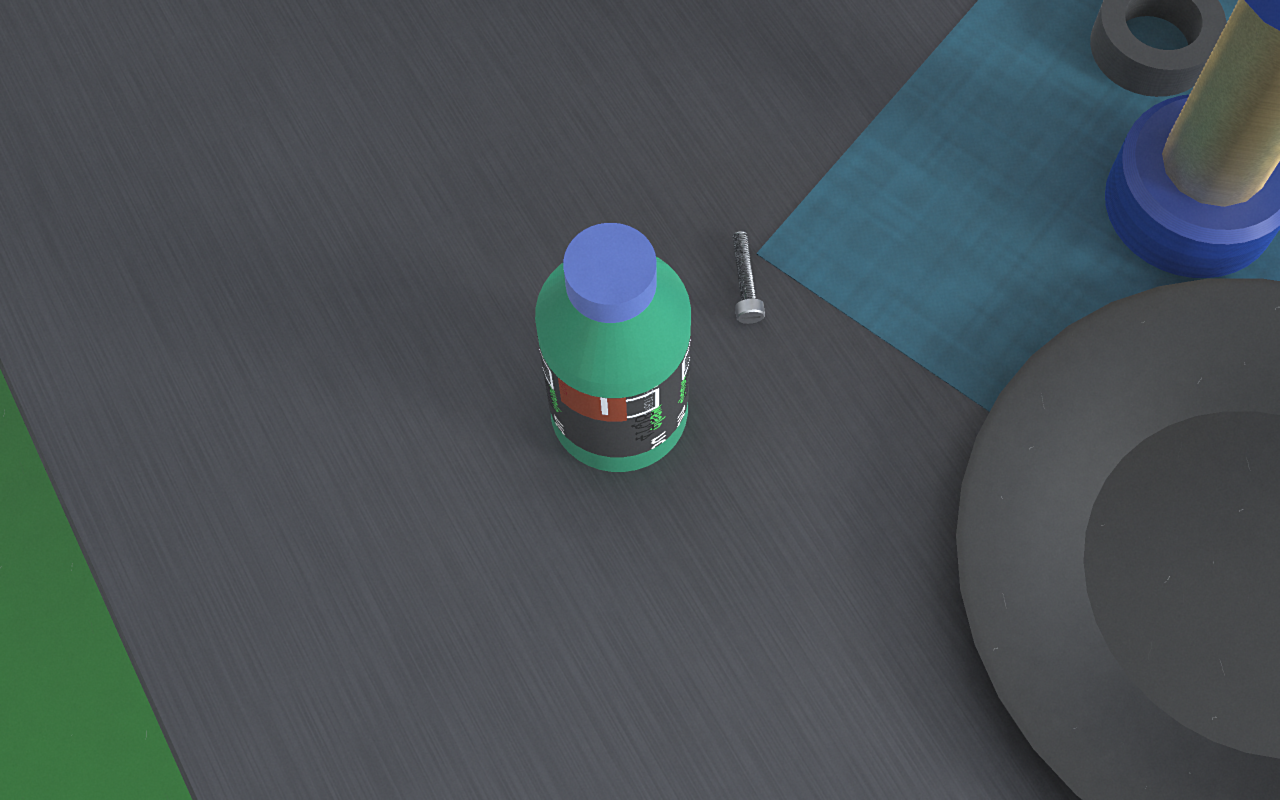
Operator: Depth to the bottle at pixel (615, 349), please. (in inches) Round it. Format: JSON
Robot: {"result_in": 21}
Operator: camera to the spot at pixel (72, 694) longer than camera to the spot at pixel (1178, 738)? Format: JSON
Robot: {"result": true}
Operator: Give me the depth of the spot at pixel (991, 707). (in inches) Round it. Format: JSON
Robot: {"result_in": 22}
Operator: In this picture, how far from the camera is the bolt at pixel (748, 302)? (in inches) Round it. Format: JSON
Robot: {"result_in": 24}
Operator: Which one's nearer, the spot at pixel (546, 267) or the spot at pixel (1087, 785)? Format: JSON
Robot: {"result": "spot at pixel (1087, 785)"}
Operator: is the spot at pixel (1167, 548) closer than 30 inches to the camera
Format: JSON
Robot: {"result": true}
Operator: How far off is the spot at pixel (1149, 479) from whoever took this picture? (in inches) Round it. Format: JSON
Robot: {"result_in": 23}
